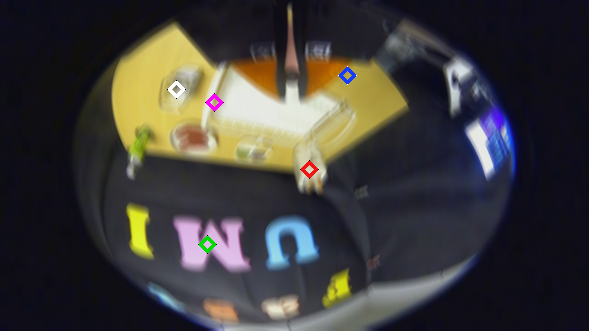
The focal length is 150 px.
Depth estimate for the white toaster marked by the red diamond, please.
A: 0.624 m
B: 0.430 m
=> A
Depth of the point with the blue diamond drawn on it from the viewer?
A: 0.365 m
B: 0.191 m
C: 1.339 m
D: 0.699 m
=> A
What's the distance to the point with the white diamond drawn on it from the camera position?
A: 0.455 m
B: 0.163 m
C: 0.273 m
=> C
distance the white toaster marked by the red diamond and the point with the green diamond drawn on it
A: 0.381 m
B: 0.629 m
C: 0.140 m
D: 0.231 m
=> B
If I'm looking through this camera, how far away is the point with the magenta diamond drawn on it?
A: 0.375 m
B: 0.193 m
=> A
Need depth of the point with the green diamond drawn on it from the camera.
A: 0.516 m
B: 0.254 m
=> A
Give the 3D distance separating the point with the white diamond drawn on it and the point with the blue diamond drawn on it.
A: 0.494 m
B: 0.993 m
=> A
